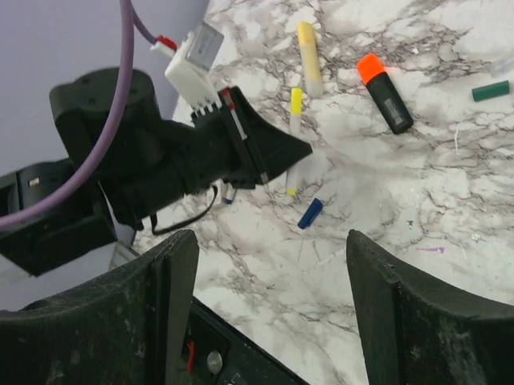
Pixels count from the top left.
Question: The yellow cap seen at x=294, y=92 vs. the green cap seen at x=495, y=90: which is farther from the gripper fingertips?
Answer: the yellow cap

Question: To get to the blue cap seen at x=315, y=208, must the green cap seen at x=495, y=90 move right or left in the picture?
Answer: left

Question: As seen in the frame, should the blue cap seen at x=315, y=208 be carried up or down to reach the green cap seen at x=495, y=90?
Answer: up

